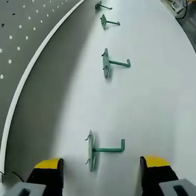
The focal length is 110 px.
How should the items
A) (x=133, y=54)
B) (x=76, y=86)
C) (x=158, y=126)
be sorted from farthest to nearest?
(x=133, y=54) → (x=76, y=86) → (x=158, y=126)

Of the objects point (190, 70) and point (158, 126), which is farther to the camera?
point (190, 70)

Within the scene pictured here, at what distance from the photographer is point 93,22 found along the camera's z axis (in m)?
0.222

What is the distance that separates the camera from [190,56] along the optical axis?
0.595ft

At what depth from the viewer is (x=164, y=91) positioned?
14.8cm

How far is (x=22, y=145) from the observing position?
12.3 centimetres

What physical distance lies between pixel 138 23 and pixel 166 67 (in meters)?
0.143

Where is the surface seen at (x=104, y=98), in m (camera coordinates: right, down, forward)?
(0.009, 0.000, 0.146)

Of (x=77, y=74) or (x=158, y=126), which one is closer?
(x=158, y=126)

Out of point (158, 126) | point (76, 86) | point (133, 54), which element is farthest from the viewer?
point (133, 54)

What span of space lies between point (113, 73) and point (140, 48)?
0.083 meters

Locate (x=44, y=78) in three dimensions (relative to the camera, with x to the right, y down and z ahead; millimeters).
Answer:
(-84, -32, 163)

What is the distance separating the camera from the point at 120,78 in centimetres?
15.7

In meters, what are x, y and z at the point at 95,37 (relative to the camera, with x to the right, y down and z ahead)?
(-0.005, -0.117, 0.195)

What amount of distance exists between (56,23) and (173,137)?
323 mm

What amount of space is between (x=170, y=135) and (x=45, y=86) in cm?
19.3

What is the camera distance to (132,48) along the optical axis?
182 mm

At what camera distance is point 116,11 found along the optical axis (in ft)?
0.820

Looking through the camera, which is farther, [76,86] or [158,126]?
[76,86]

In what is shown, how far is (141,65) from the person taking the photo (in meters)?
0.166

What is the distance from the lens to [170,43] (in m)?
0.195

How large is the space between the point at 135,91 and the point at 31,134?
0.511 feet

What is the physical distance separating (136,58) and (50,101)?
0.151m
